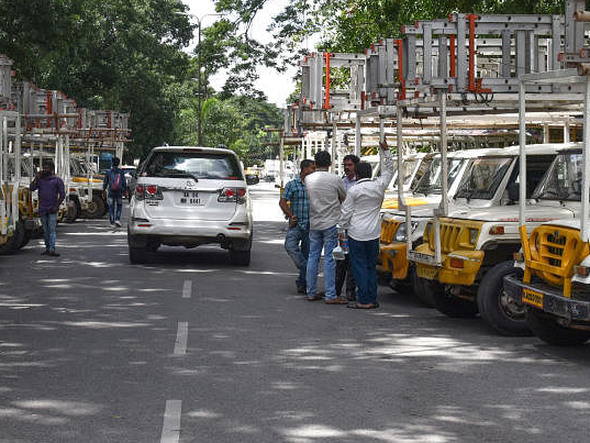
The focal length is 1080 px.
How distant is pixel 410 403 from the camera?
7.75 m

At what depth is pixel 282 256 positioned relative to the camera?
2051 centimetres

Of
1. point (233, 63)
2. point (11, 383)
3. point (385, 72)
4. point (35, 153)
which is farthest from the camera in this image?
point (233, 63)

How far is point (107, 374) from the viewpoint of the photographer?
855 centimetres

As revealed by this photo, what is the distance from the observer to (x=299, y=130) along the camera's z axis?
21.2 metres

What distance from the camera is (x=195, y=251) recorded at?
21206 mm

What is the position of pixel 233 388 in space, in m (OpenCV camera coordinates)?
(-0.46, 1.24, 8.09)

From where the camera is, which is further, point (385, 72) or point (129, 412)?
point (385, 72)

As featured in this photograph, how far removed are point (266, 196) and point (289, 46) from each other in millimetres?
28467

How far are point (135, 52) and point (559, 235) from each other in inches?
1431

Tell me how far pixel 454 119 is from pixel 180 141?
56913mm

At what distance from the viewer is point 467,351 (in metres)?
10.1

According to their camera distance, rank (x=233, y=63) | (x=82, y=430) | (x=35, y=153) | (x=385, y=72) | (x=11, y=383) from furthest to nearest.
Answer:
(x=233, y=63)
(x=35, y=153)
(x=385, y=72)
(x=11, y=383)
(x=82, y=430)

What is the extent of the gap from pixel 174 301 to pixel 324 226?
6.89 feet

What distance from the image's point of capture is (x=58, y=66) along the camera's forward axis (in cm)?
3898

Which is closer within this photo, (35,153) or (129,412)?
(129,412)

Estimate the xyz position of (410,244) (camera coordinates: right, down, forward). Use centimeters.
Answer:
(134, 26, 1281)

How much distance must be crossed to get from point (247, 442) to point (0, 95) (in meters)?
12.1

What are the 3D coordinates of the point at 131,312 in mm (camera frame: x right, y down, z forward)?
(-1836, 1021, 12061)

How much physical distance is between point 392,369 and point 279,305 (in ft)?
13.7

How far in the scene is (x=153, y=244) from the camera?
1784 cm

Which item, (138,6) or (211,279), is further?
(138,6)

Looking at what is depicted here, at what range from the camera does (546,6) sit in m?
18.6
